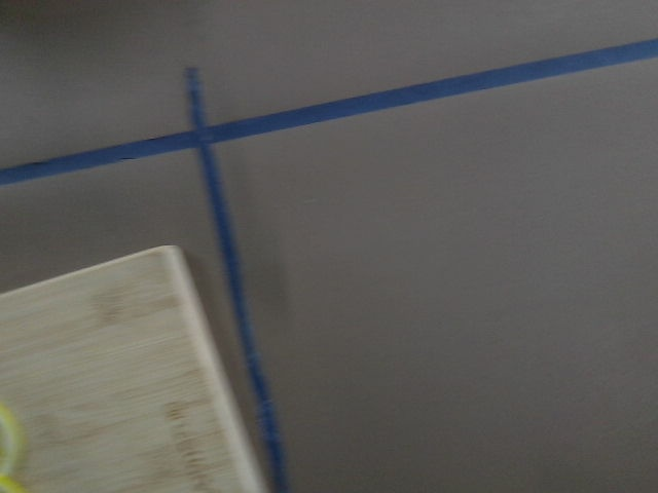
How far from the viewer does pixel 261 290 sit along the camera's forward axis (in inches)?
11.26

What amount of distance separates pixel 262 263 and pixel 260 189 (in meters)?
0.04

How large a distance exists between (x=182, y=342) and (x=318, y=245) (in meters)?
0.10

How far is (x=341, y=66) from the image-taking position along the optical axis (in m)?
0.28

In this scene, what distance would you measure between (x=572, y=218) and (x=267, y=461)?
231mm

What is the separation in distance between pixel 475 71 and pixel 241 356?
218 mm

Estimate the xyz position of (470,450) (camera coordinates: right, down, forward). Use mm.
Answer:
(84, 120, 285)

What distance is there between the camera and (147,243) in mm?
287

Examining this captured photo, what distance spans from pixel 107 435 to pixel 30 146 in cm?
18.0

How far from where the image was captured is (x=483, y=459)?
0.28 metres

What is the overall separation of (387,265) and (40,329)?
20.5 centimetres

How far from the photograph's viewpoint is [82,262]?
0.949ft

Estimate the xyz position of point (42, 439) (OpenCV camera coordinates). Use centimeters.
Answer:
(-16.8, 11.1, 27.9)

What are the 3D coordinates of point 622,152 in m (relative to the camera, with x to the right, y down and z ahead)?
(0.169, -0.056, 0.275)

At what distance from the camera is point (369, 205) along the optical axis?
283mm

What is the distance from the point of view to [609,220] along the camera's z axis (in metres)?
0.28

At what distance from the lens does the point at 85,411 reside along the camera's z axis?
0.909 feet

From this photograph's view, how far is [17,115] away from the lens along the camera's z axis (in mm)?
290
